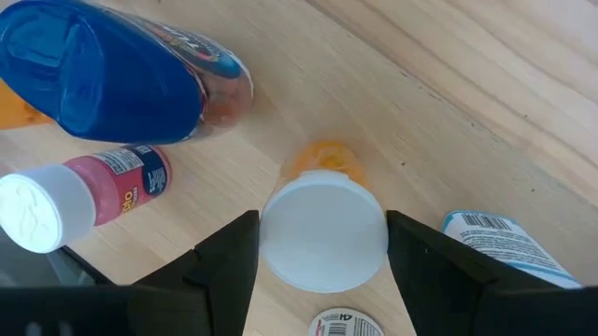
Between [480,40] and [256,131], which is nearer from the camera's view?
[256,131]

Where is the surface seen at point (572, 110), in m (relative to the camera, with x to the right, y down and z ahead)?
(0.240, -0.052, 0.261)

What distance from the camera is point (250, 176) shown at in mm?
187

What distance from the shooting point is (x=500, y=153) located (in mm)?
150

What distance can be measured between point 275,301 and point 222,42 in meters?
0.168

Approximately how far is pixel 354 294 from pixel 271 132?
4.49 inches

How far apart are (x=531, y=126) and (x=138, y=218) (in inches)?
13.32

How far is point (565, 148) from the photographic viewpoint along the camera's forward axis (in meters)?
0.269

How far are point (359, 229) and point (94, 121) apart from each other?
93 mm

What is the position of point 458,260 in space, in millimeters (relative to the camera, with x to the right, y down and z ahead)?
(37, 21, 69)

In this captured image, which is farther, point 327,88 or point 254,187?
point 254,187

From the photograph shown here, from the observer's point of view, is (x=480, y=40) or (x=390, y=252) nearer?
(x=390, y=252)

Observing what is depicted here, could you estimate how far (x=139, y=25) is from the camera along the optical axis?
0.101 meters

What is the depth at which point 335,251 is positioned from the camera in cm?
10.7

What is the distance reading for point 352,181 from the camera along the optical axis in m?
0.109

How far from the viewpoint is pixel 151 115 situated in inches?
3.99

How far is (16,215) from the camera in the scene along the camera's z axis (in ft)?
0.436
